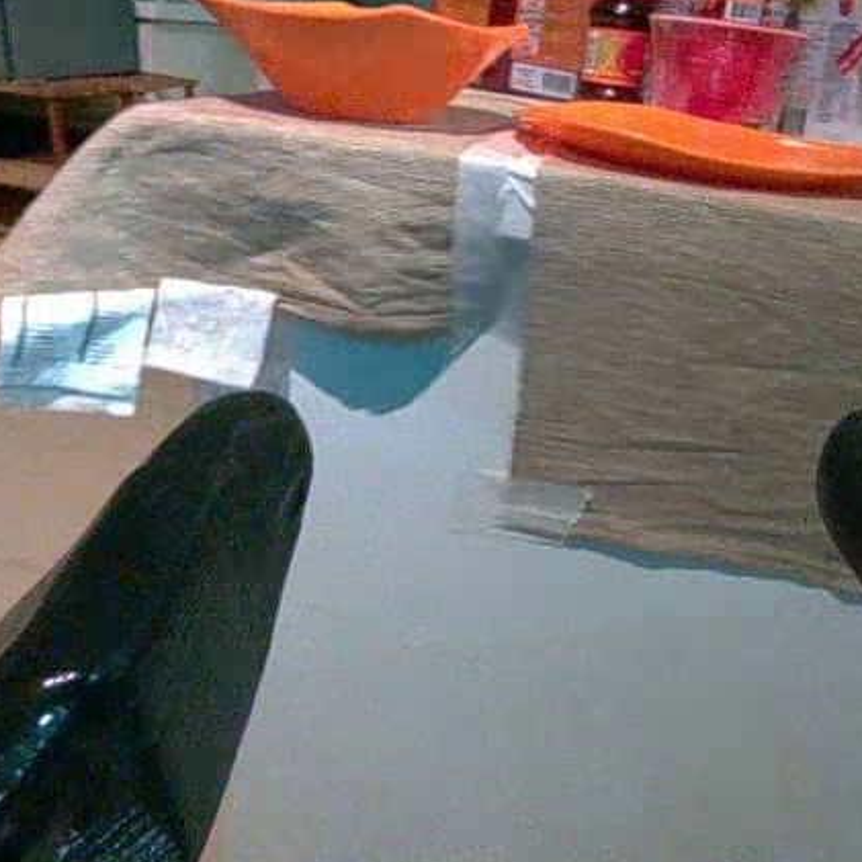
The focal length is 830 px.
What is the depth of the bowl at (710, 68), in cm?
64.8
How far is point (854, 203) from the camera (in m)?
0.414
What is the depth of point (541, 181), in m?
0.399
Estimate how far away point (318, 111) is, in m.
0.471
